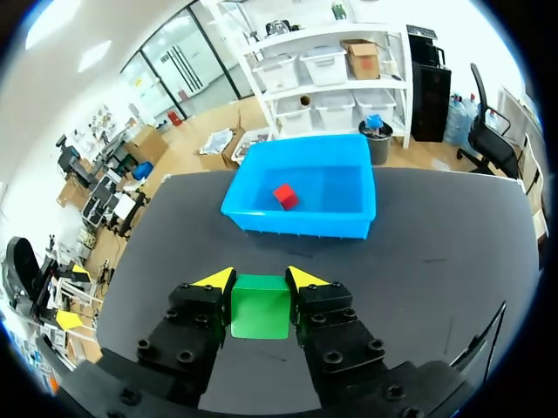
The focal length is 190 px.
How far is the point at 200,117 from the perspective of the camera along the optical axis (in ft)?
11.046

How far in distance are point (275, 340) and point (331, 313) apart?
0.193m

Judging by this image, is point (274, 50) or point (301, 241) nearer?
point (301, 241)

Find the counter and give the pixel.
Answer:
(436, 252)

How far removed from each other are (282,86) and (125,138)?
10.092ft

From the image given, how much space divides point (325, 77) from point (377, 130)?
0.512 metres

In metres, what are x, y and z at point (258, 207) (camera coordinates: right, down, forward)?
(-0.019, 0.009, 0.353)

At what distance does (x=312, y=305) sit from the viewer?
7.0 centimetres

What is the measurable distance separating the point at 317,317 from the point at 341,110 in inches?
54.88

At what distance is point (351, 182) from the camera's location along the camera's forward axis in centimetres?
30.4

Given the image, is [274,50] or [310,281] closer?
[310,281]

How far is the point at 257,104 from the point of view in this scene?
263.1 centimetres

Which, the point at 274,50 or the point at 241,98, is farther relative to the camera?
the point at 241,98

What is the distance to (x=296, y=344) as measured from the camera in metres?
0.188

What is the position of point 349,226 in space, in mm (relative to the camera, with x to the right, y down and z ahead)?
(104, 31, 221)

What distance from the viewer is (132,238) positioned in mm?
462

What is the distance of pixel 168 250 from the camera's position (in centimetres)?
37.3

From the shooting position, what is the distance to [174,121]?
358.6cm
